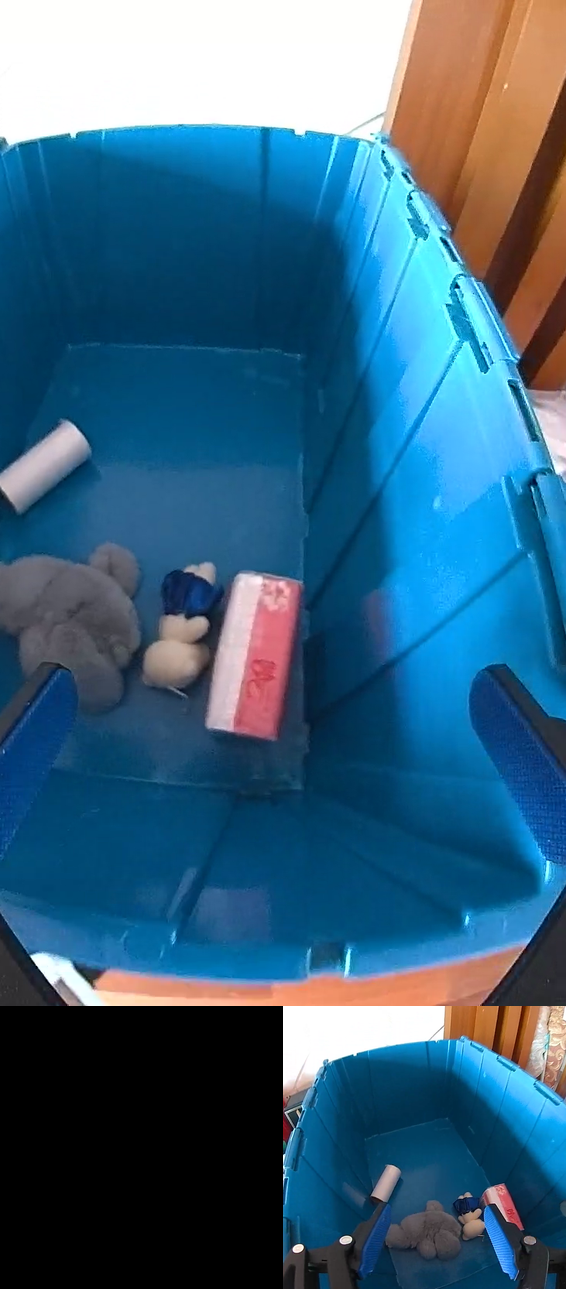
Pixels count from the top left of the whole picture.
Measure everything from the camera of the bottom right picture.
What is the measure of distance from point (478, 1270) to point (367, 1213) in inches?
10.71

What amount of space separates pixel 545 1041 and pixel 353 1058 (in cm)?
98.2

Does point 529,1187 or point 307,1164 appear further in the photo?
point 529,1187

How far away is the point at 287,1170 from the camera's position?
0.133 metres

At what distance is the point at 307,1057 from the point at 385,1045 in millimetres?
336

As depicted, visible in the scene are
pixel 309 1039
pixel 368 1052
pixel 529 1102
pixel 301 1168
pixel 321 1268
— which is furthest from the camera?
pixel 309 1039

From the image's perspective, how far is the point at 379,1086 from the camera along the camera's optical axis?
1.553ft

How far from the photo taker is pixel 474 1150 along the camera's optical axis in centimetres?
50.2

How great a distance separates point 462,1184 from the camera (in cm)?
45.0

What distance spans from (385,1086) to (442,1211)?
37.4 cm

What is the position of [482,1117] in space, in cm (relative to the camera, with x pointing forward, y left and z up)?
(42.9, -14.9, 8.0)

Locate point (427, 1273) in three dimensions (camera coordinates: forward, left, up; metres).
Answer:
(0.301, -0.001, -0.266)

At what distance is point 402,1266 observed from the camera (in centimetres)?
31.0

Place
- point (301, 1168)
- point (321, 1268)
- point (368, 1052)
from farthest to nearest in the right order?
1. point (368, 1052)
2. point (301, 1168)
3. point (321, 1268)

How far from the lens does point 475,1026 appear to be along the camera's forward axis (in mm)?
589

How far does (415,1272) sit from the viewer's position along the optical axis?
0.302 m

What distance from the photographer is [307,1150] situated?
17.9cm

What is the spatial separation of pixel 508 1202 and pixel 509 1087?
0.777ft

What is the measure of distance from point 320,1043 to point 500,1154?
2.458 feet

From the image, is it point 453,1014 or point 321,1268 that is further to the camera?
point 453,1014

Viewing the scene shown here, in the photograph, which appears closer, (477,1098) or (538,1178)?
(538,1178)

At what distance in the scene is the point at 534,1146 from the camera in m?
0.283

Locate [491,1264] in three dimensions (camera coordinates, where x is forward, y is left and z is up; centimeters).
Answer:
(30.7, -14.8, -26.1)
